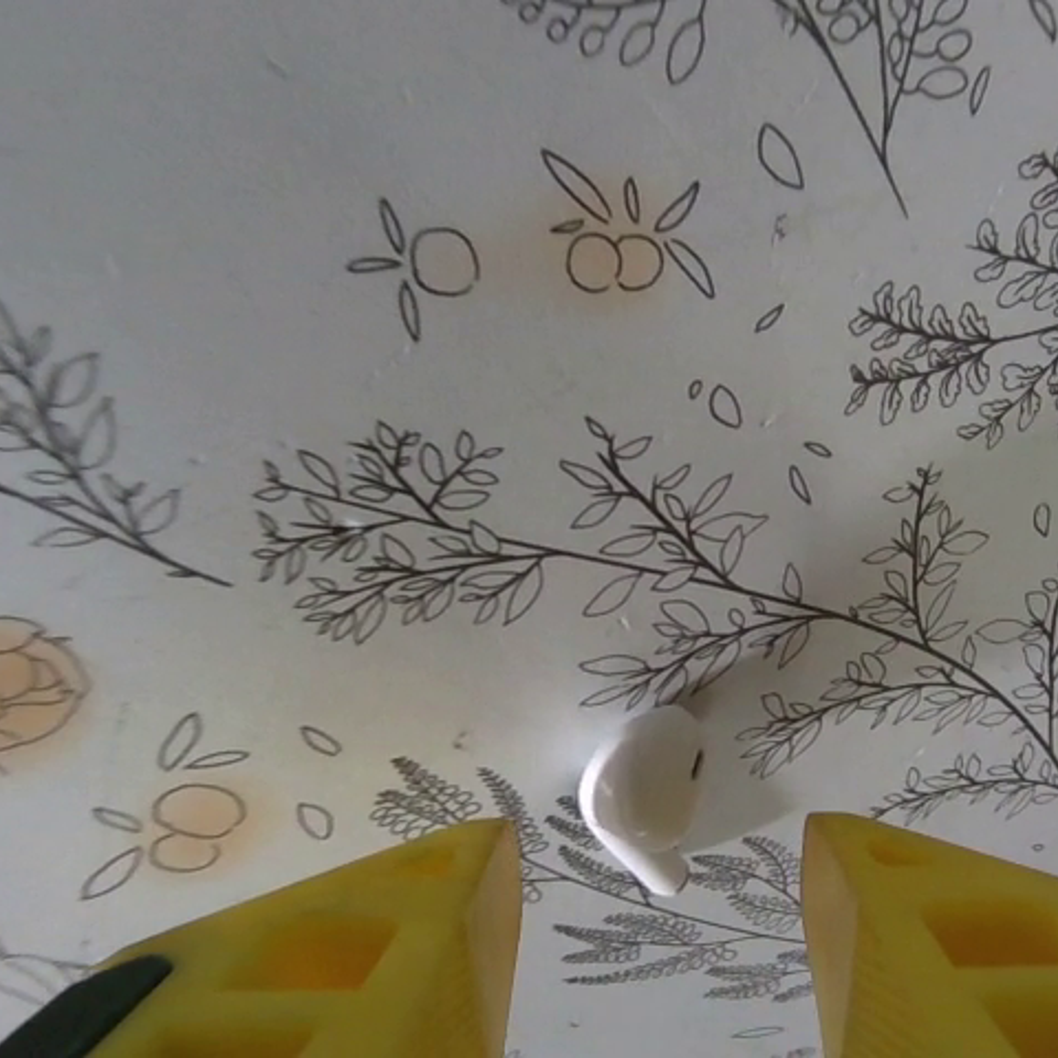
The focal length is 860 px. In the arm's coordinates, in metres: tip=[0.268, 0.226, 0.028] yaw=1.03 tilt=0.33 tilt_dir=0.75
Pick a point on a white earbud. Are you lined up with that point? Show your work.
White earbud: pixel (638, 792)
Where the gripper would land: (622, 761)
Offset right in the picture ≈ 0.002 m
Offset up in the picture ≈ -0.005 m
Picture right, in the arm's axes = (cos(yaw), sin(yaw)) = (cos(1.03), sin(1.03)) = (0.515, 0.857)
Picture up, in the arm's axes = (-sin(yaw), cos(yaw)) = (-0.857, 0.515)
Move = offset right × picture right + offset up × picture up = 0.002 × (0.515, 0.857) + (-0.005) × (-0.857, 0.515) = (0.005, -0.001) m
Target = tip + move = (0.268, 0.226) + (0.005, -0.001) = (0.273, 0.225) m
Length of the move = √(0.005² + (-0.001)²) = 0.005 m
Lined up (within 0.02 m)? 0.005 < 0.02, so yes
